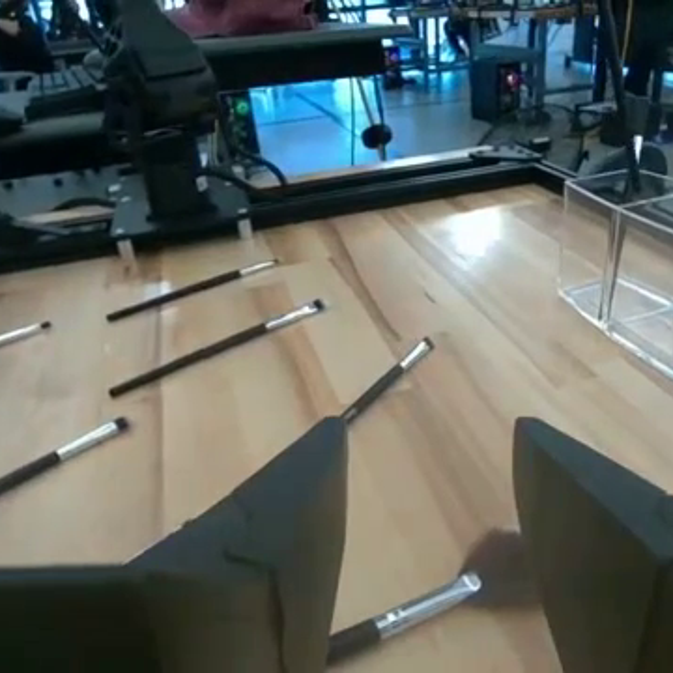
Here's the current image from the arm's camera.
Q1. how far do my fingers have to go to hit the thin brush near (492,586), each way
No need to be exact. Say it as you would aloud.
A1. right: thirty-one millimetres, down: one hundred six millimetres, forward: seventy-nine millimetres

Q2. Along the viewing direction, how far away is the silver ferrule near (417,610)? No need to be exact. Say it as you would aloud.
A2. two hundred twelve millimetres

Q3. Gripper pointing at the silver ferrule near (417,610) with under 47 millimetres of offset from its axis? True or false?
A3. false

